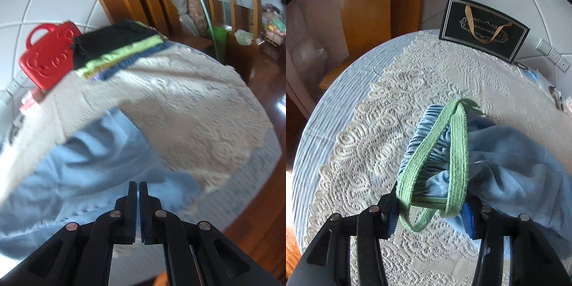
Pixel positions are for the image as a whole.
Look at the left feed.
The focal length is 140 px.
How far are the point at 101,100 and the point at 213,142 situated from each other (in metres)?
0.282

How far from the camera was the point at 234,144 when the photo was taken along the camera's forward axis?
0.197m

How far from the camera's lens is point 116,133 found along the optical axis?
0.891 ft

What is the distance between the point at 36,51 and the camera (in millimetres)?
346

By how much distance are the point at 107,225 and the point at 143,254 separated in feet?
0.519

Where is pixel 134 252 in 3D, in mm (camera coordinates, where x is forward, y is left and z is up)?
(167, 12, -168)

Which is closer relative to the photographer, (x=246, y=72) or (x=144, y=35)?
(x=144, y=35)

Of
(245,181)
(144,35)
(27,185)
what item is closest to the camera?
(245,181)

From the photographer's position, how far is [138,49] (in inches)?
13.74

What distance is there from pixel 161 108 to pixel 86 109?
20.1 cm

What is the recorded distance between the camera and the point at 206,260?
1.69 inches

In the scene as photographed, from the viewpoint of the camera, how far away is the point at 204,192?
180mm

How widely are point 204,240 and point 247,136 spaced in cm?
21.5

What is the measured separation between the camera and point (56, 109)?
0.411 metres

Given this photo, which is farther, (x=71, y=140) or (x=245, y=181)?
(x=71, y=140)

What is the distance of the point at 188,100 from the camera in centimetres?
26.5

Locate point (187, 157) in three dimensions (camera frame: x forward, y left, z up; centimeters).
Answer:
(21.4, -7.1, -2.3)

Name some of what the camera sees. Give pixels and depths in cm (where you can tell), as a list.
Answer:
- wooden floor [277,107]
- table [198,107]: 25.1 cm
- red plastic case [47,57]: 39.7 cm
